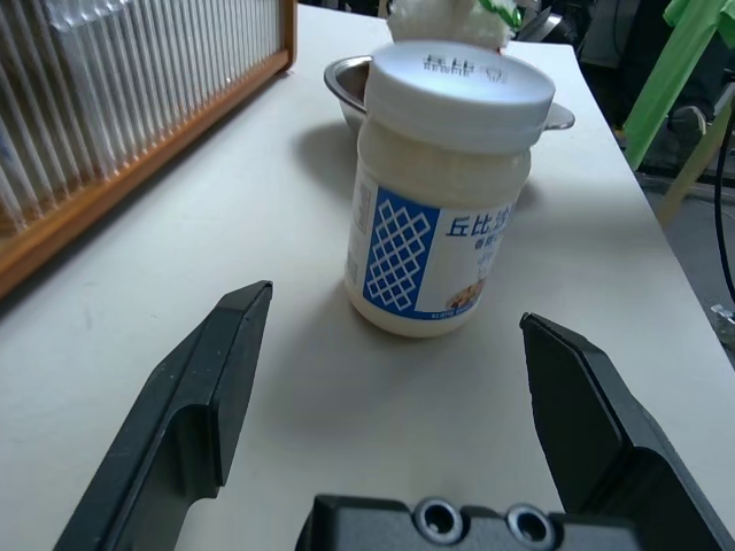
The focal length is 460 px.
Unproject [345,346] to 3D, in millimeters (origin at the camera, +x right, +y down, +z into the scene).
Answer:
(-9, 28, 182)

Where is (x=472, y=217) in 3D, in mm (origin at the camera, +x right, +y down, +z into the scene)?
(35, -20, 149)

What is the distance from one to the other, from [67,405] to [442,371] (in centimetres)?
13.3

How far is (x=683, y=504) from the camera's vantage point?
0.06 metres

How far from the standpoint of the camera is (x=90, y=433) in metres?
0.14

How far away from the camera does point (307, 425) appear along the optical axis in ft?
0.50

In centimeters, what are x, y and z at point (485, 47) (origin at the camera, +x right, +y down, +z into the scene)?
(6.7, -13.2, 25.7)

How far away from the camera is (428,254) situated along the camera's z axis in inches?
6.17

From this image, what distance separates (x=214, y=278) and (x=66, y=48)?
4.36 inches

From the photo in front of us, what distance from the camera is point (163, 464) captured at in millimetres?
64

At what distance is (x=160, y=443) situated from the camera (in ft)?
0.20

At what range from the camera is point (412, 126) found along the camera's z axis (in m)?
0.13

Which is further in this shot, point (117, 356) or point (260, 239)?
point (260, 239)

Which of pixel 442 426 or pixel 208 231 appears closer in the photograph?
pixel 442 426

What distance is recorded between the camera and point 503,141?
135 millimetres

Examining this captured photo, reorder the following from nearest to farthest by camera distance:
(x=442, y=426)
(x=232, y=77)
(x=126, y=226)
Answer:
1. (x=442, y=426)
2. (x=126, y=226)
3. (x=232, y=77)

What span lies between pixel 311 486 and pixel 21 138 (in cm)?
17.2

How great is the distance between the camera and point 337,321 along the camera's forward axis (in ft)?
0.63

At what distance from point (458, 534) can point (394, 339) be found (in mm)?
128

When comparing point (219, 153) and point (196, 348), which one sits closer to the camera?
point (196, 348)

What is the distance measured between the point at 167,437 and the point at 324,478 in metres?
0.09

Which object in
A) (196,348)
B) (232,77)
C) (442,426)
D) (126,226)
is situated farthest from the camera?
(232,77)
